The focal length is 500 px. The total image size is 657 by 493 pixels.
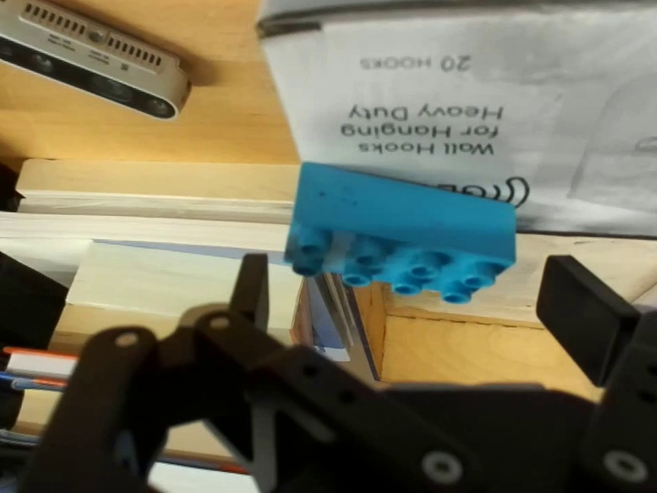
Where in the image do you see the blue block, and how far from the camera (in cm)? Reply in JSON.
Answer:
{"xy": [402, 212], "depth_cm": 14.5}

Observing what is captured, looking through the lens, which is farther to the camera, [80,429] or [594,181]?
[594,181]

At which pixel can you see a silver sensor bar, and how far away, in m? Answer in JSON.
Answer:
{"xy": [84, 57], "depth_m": 0.214}

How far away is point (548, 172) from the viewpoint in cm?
13.5

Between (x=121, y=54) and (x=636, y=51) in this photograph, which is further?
(x=121, y=54)

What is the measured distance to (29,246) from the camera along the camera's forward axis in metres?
0.325

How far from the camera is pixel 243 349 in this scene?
4.03 inches

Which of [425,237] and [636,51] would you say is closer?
[636,51]

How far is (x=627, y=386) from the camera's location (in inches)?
3.46

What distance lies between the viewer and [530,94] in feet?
0.361

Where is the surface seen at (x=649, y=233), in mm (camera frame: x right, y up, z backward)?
(98, 4, -156)

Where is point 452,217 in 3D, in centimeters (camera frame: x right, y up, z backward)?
(3.6, 0.8, -14.7)

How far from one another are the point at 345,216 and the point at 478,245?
0.039 meters

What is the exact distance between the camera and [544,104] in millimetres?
112

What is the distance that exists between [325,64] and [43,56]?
162 mm

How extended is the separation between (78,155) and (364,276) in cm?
25.8

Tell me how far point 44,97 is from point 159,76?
96mm

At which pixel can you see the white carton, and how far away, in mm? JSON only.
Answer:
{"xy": [512, 110], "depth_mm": 116}

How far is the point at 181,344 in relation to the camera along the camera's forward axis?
0.112m

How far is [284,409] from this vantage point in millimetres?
89
